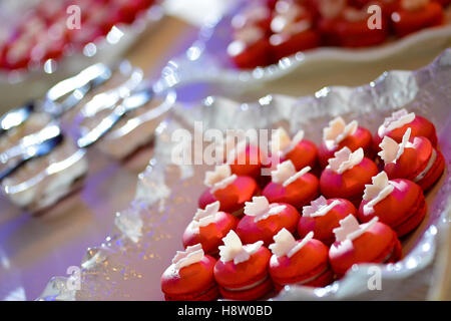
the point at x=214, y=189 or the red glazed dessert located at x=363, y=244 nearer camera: the red glazed dessert located at x=363, y=244
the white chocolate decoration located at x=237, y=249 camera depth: 62 cm
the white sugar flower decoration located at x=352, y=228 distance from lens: 59 cm
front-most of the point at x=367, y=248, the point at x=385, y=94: the point at x=367, y=248
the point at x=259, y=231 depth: 64 cm
